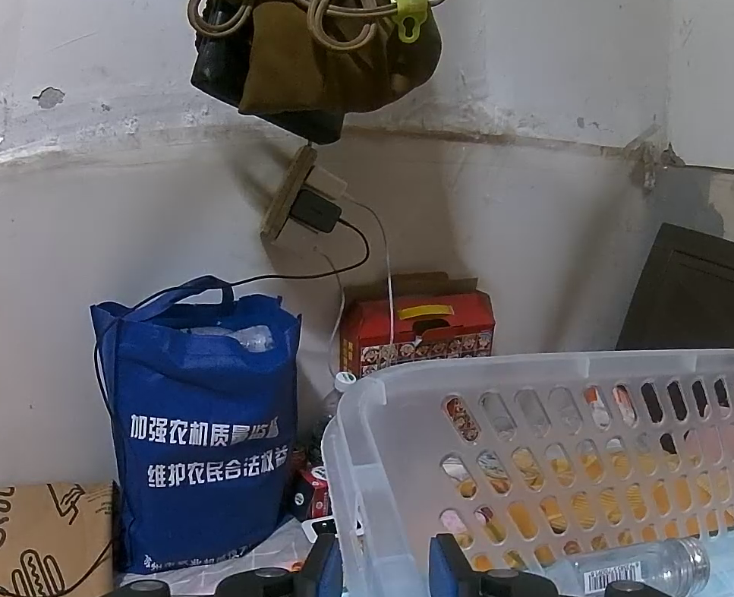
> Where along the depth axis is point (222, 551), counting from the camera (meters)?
0.699 m
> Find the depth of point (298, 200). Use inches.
30.6 in
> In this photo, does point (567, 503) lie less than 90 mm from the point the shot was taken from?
No
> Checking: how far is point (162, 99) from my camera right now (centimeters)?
69.0 cm
